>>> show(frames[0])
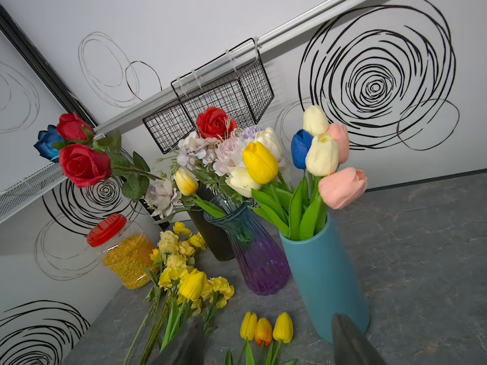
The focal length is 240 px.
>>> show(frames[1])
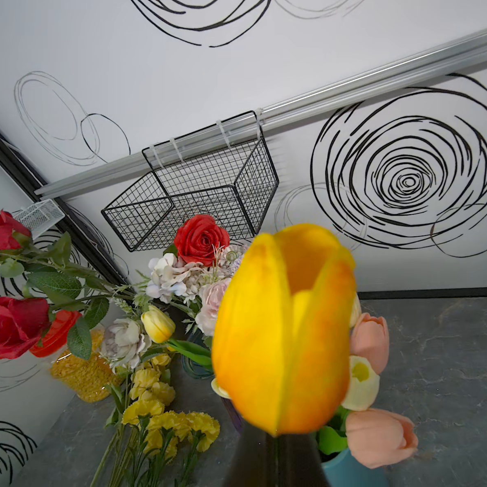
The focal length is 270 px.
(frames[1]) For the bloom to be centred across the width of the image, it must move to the left.
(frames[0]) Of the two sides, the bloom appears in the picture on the right.
